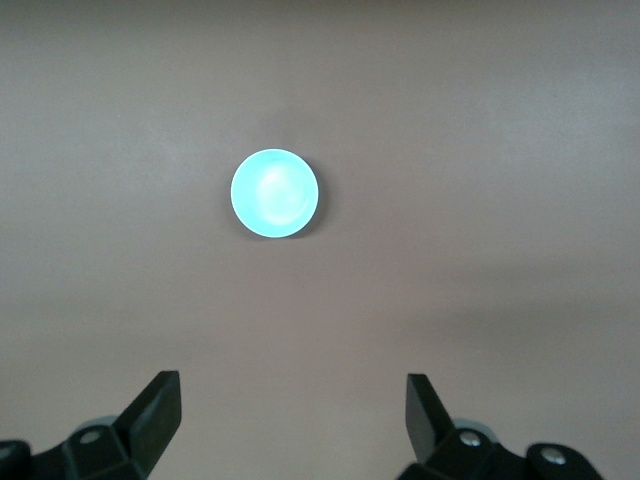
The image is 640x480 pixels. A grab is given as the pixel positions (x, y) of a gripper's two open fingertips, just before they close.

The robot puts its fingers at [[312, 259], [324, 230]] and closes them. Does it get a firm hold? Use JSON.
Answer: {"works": false, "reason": "misses"}

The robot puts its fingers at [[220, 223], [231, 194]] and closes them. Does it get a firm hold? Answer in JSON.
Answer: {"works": false, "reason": "finger_hits_object"}

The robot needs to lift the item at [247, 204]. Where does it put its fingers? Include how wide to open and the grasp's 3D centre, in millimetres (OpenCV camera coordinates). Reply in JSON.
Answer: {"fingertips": [[276, 145], [277, 176]], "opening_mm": 44, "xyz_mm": [-65, -116, 554]}

